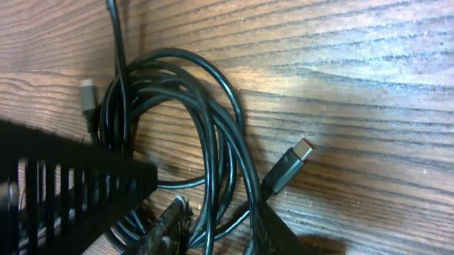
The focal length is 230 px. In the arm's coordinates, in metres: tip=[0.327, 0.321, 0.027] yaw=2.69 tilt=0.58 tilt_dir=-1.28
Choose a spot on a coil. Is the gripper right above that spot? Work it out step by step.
Coil: pixel (213, 121)
Where the gripper would land: (242, 196)
Error right in the image ≈ -0.016 m
Error up in the image ≈ 0.038 m
Image right, in the arm's axes = (cos(yaw), sin(yaw)) = (cos(2.69), sin(2.69)) = (-0.900, 0.436)
Image up, in the arm's axes = (-sin(yaw), cos(yaw)) = (-0.436, -0.900)
Move = error right × image right + error up × image up = -0.016 × (-0.900, 0.436) + 0.038 × (-0.436, -0.900) = (-0.002, -0.041) m
Goal = tip + move = (0.327, 0.321) + (-0.002, -0.041) = (0.325, 0.280) m
Distance to move = √((-0.002)² + (-0.041)²) = 0.041 m
Lined up (within 0.02 m)? 0.041 ≥ 0.02, so no
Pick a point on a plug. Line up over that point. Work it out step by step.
Plug: pixel (291, 166)
Where the gripper would land: (242, 196)
Error right in the image ≈ 0.023 m
Error up in the image ≈ 0.015 m
Image right, in the arm's axes = (cos(yaw), sin(yaw)) = (cos(2.69), sin(2.69)) = (-0.900, 0.436)
Image up, in the arm's axes = (-sin(yaw), cos(yaw)) = (-0.436, -0.900)
Move = error right × image right + error up × image up = 0.023 × (-0.900, 0.436) + 0.015 × (-0.436, -0.900) = (-0.027, -0.003) m
Goal = tip + move = (0.327, 0.321) + (-0.027, -0.003) = (0.300, 0.318) m
Distance to move = √((-0.027)² + (-0.003)²) = 0.027 m
Lined up before moving (within 0.02 m)? 0.027 ≥ 0.02, so no
